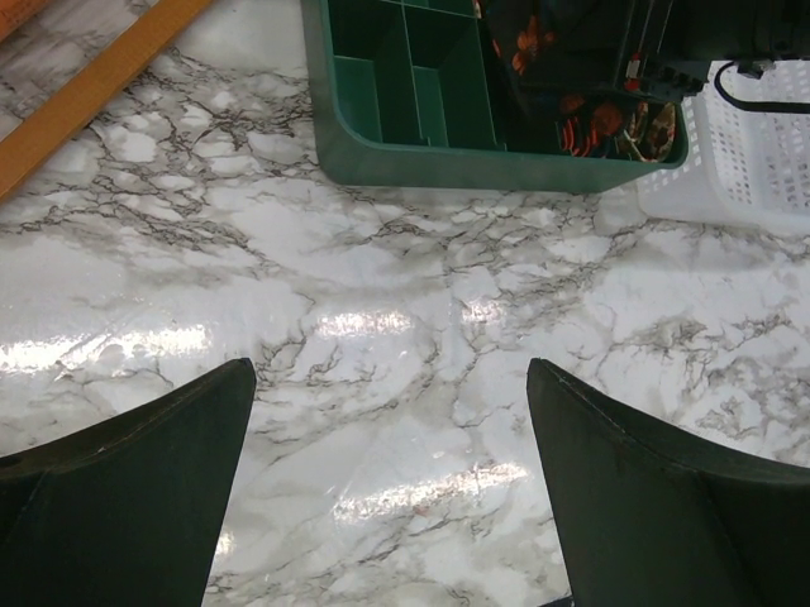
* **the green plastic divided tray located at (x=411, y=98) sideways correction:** right 9 mm
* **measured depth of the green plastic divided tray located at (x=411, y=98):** 340 mm
